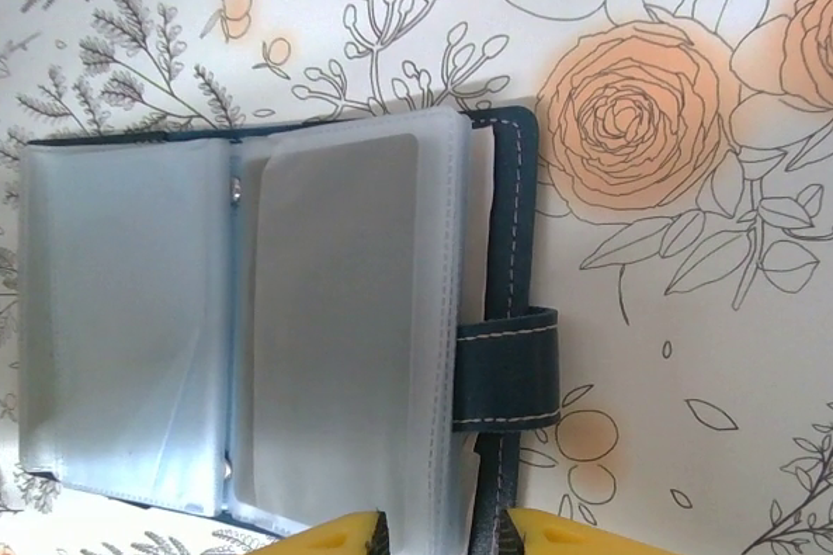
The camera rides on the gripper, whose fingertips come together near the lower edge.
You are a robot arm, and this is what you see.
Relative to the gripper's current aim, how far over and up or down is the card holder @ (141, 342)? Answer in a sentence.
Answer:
For the TCP to aim directly at the card holder, the required in-plane correction is 3.1 inches left and 0.3 inches up.
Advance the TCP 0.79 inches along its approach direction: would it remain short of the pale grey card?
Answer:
Yes
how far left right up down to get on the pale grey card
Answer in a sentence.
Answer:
To aim the arm at the pale grey card, jog it 0.8 inches left and 1.0 inches up.
